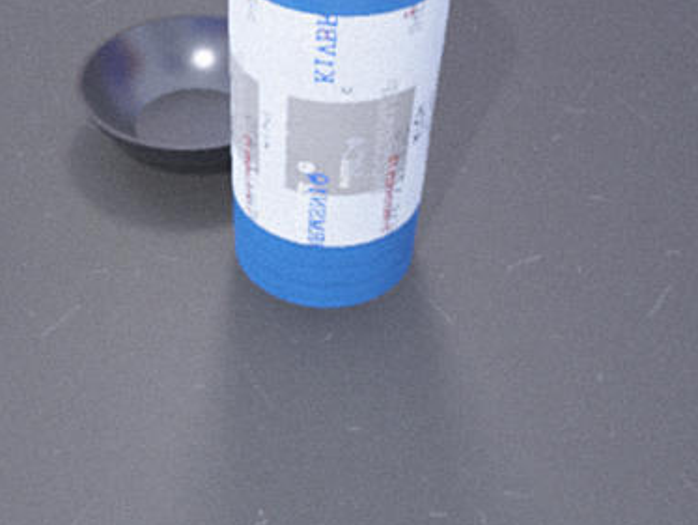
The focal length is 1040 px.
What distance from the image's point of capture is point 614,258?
0.522 m

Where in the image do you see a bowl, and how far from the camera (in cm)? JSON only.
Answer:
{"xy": [163, 88], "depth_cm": 59.2}

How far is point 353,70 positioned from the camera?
39.4 cm

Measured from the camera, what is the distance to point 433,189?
1.807ft

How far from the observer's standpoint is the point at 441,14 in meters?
0.405

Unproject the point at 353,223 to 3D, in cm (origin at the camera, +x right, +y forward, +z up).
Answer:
(0.2, 45.1, 1.7)

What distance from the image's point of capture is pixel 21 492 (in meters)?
0.405

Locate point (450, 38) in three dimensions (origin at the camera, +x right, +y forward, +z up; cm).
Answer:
(6.3, 65.4, 13.9)

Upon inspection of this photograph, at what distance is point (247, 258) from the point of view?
0.491 m

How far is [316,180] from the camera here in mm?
432

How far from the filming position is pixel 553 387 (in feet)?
1.515
